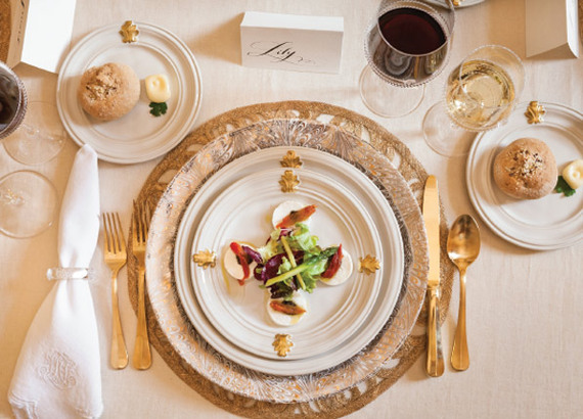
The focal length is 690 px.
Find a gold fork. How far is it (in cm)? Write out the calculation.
Position in the image: (140, 257)
Edges: (134, 201), (142, 369)
Size in pixels = sqrt((142 - 134)^2 + (369 - 201)^2) = 168 px
Actual size ≈ 20.0 cm
Depth = focal length * actual size / size in pixels = 690 * 20.0 / 168 = 82.1 cm
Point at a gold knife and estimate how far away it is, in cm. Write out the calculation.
Position in the image: (434, 277)
Edges: (432, 175), (434, 375)
Size in pixels = sqrt((434 - 432)^2 + (375 - 175)^2) = 200 px
Actual size ≈ 23.5 cm
Depth = focal length * actual size / size in pixels = 690 * 23.5 / 200 = 81.1 cm
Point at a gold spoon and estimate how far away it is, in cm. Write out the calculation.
Position in the image: (461, 260)
Edges: (459, 370), (463, 215)
Size in pixels = sqrt((463 - 459)^2 + (370 - 215)^2) = 155 px
Actual size ≈ 18.4 cm
Depth = focal length * actual size / size in pixels = 690 * 18.4 / 155 = 81.9 cm
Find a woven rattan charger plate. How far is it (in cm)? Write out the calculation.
Position in the image: (355, 129)
Edges: (278, 104), (306, 414)
Size in pixels = sqrt((306 - 278)^2 + (414 - 104)^2) = 311 px
Actual size ≈ 37.6 cm
Depth = focal length * actual size / size in pixels = 690 * 37.6 / 311 = 83.4 cm
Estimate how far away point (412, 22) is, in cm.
74.7
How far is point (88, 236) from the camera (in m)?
0.810
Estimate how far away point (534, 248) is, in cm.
81.3
